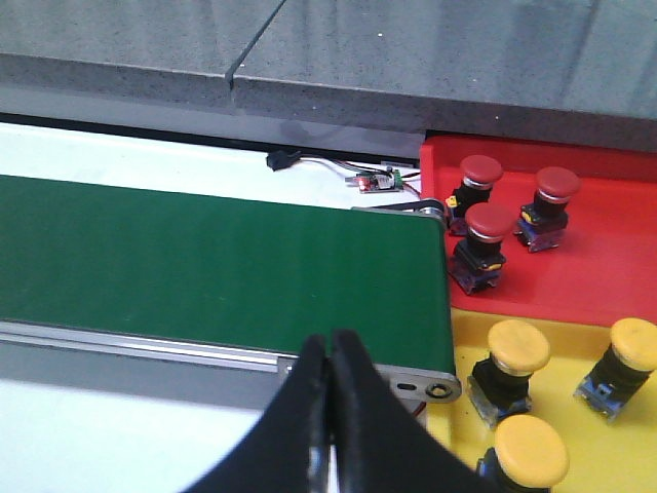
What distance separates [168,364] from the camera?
335 mm

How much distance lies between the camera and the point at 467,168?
0.455 m

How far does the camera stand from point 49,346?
1.104 ft

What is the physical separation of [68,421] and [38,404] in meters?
0.029

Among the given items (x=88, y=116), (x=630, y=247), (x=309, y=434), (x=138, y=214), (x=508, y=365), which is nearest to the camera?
(x=309, y=434)

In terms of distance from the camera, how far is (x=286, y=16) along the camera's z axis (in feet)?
2.260

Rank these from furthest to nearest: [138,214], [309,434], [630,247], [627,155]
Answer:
[627,155], [630,247], [138,214], [309,434]

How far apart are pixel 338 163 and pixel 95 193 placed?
273 millimetres

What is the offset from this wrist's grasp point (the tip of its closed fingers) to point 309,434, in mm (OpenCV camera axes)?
(-5, -2, -41)

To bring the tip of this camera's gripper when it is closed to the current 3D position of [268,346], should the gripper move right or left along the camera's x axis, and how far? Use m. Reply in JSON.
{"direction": "left", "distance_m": 0.039}

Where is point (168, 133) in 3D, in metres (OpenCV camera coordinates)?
(-0.194, -0.126, 0.628)

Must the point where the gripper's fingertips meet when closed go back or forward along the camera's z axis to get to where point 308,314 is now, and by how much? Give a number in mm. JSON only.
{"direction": "forward", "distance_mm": 222}

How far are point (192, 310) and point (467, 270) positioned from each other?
23.1 cm

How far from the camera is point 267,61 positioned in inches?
22.75

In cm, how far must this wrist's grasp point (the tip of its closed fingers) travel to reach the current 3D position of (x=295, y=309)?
22.8

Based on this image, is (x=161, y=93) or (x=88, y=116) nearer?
(x=161, y=93)

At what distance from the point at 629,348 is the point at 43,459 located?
0.383m

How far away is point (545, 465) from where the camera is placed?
0.257 metres

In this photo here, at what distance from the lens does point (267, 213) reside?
1.362ft

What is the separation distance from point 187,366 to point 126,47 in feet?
1.381

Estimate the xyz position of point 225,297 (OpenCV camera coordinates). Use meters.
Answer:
(-0.069, 0.043, 0.348)

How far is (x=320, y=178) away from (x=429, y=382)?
318 millimetres

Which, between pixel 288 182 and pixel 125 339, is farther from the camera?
pixel 288 182

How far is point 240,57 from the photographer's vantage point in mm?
584

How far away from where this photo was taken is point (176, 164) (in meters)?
0.589

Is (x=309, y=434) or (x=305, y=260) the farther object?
(x=305, y=260)

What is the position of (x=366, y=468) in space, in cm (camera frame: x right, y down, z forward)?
(0.5, 3.0, 6.5)
